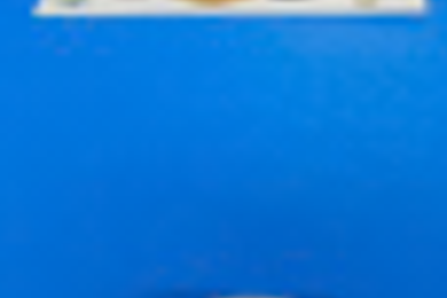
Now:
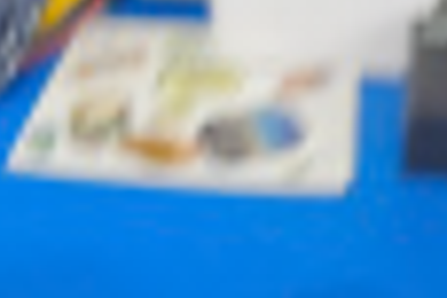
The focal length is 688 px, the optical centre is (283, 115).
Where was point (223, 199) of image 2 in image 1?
[284, 37]
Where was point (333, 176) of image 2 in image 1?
[406, 4]
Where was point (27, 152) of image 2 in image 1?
[55, 4]
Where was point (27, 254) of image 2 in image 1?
[67, 94]
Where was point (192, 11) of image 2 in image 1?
out of view
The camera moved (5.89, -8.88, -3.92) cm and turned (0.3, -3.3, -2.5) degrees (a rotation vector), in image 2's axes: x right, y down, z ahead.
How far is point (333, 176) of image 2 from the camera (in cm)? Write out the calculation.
Same point in image 1: (406, 4)
Lens distortion: small
With the camera's turn undone = (406, 4) rotated by (-0.3, 3.3, 2.5) degrees = (452, 13)
Disparity in y = 13 − 176 = -163 px
Pixels from centre = 13 − 115 = -102 px
Depth = (focal length × move down − pixels from centre × move ahead) / disparity = (688 × (-8.88) − (-102) × (-3.92)) / (-163) = (-6109.44 − 399.84) / (-163) = -6509.28 / (-163) = 39.9 cm
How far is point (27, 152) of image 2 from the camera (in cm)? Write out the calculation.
Same point in image 1: (55, 4)
Lens distortion: too large to triangulate
Depth by eye ≈ 41.4 cm
